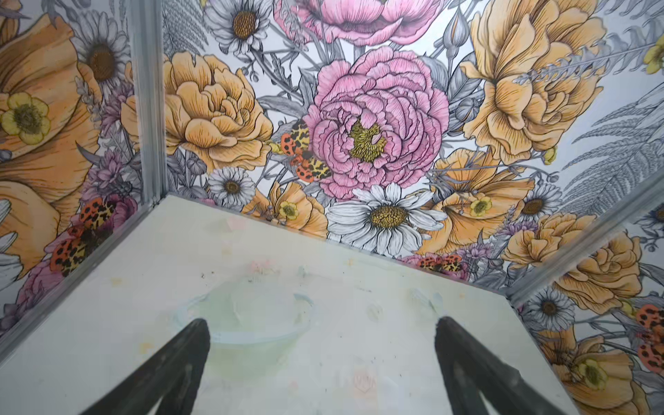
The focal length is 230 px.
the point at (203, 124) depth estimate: 21.9 in
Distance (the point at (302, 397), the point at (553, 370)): 31.0 in
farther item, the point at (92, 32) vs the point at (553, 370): the point at (553, 370)
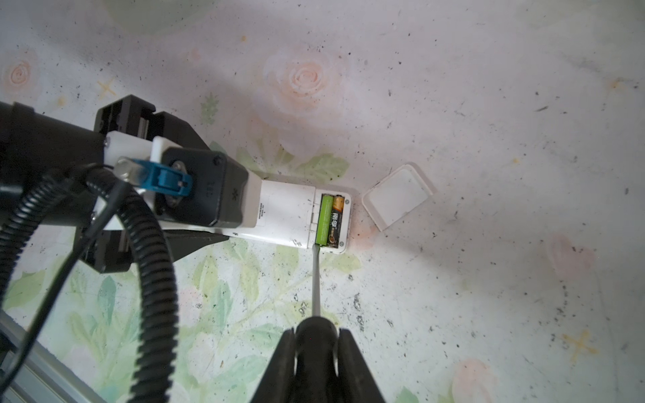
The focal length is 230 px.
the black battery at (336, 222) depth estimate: 8.0 in
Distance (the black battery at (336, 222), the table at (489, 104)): 6.9 in
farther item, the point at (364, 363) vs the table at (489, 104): the table at (489, 104)
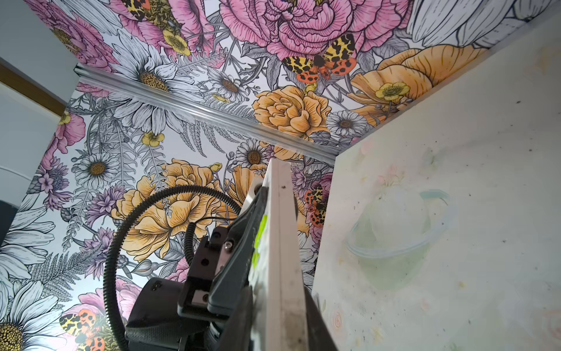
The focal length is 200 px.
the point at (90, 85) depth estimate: 26.6 in
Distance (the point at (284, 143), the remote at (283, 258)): 27.6 in
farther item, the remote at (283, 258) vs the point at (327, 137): the point at (327, 137)
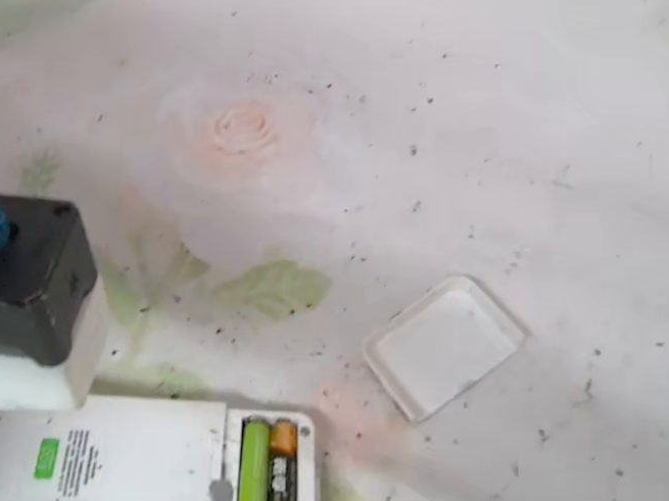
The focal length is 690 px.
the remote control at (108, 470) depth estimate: 9.4 in
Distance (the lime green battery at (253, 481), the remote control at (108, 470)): 2.1 in
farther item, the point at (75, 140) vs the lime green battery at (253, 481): the point at (75, 140)
